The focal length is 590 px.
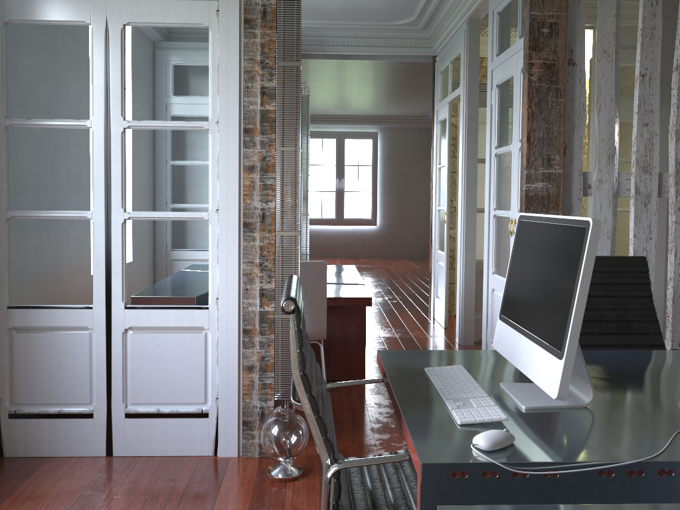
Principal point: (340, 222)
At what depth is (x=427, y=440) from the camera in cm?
127

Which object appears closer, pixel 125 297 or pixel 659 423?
pixel 659 423

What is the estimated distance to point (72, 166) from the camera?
279 cm

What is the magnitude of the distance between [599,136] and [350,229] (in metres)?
9.81

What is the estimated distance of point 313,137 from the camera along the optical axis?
1231 cm

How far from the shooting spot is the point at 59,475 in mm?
2638

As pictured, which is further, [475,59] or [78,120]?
[475,59]

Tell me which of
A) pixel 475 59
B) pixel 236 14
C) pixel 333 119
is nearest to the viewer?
pixel 236 14

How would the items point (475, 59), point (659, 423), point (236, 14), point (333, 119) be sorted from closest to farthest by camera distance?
point (659, 423) < point (236, 14) < point (475, 59) < point (333, 119)

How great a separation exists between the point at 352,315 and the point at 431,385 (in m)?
2.37

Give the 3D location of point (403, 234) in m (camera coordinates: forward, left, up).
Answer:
(12.58, -1.36, -0.27)

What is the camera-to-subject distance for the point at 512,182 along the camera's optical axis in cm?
375

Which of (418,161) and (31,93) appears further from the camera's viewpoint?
(418,161)

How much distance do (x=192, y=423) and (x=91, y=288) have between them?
81 cm

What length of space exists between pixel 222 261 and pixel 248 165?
1.55 ft

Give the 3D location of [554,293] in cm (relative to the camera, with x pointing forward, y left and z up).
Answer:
(143, -52, -17)

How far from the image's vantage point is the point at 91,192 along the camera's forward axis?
2796 millimetres

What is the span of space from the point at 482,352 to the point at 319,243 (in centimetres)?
1054

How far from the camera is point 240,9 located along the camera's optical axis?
9.11 feet

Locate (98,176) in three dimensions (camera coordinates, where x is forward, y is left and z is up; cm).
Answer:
(278, 114, 21)

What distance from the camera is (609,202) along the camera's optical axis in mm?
2806

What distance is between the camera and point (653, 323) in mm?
2442

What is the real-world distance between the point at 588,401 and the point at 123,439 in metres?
2.23
